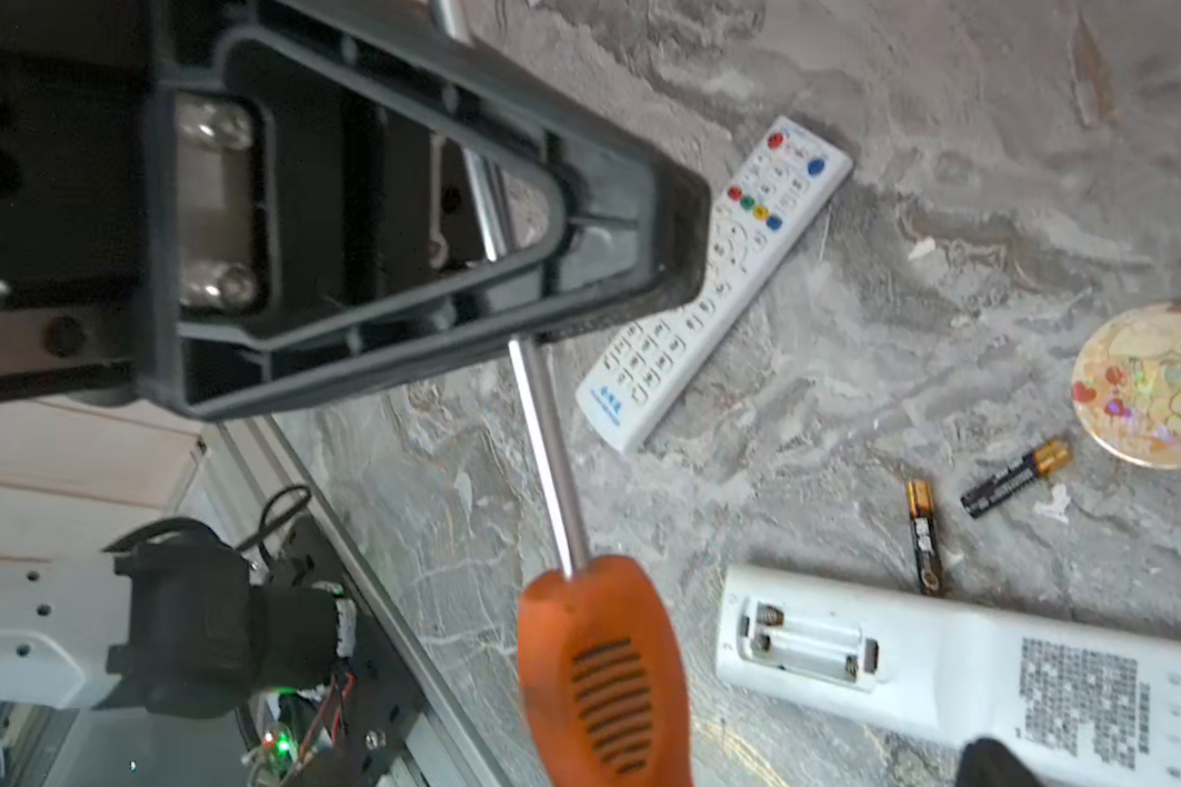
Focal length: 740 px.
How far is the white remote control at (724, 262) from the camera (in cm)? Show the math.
True span ≈ 18.1 cm
Opposite edges: (596, 430), (819, 138)
Span in pixels = √((819 - 596)² + (430 - 138)²) = 367 px
Depth = focal length × true span / span in pixels = 740 × 18.1 / 367 = 36.5 cm
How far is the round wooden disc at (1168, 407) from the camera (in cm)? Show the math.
True span ≈ 5.6 cm
Opposite edges: (1168, 305), (1168, 468)
Span in pixels = 468 - 305 = 163 px
Depth = focal length × true span / span in pixels = 740 × 5.6 / 163 = 25.4 cm
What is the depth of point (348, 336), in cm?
10.2
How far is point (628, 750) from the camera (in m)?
0.095
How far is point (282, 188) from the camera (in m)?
0.110
